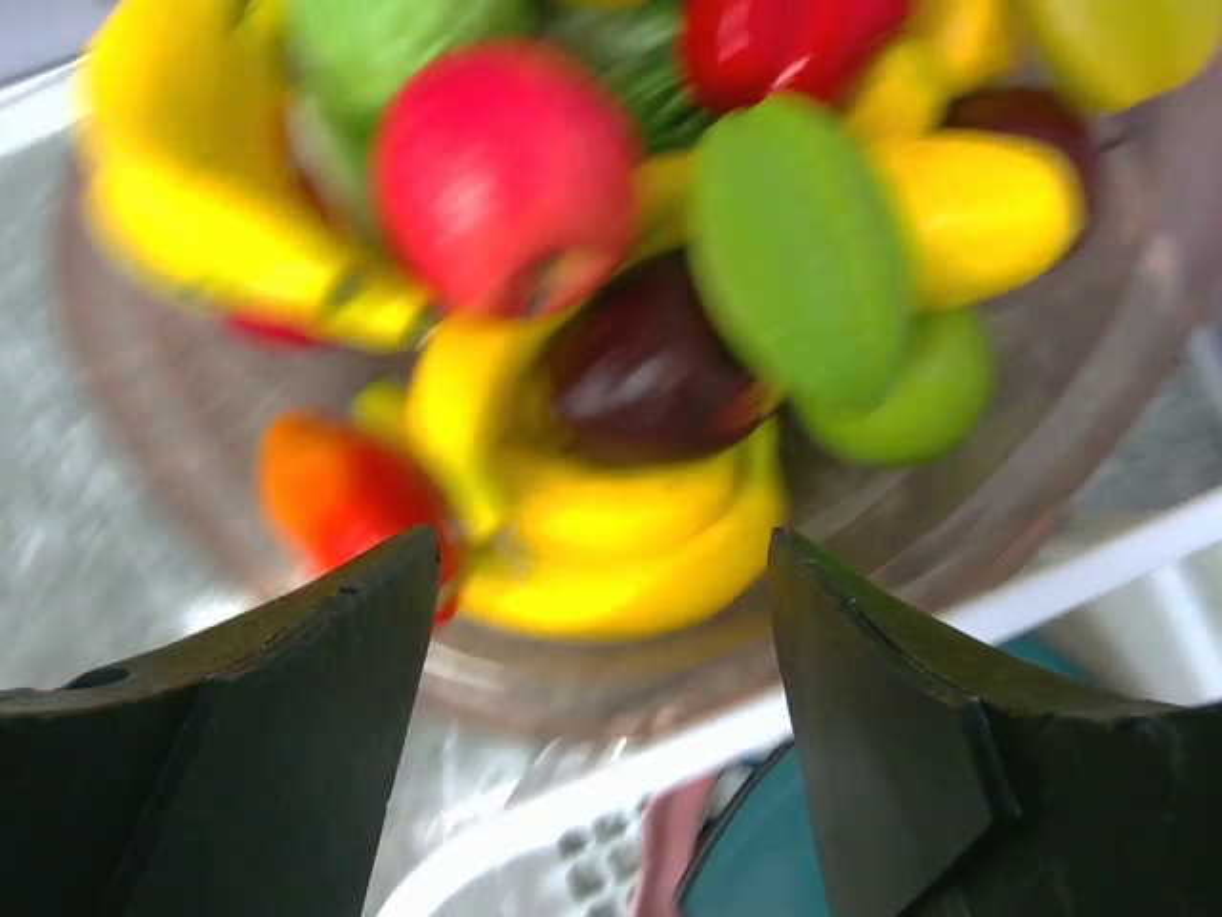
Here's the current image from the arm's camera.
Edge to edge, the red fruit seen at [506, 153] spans 2.9in.
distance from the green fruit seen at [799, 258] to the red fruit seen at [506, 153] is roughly 3.3in
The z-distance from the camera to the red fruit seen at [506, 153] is 7.7in.
